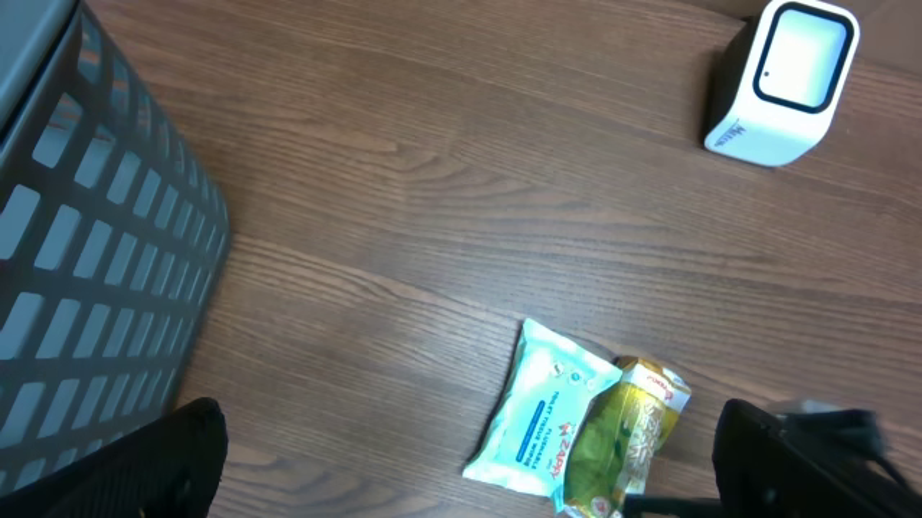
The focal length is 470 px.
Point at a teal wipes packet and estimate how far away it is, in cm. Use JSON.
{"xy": [558, 376], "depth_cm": 37.3}
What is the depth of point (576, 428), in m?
0.368
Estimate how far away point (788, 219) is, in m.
0.451
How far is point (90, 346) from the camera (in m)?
0.229
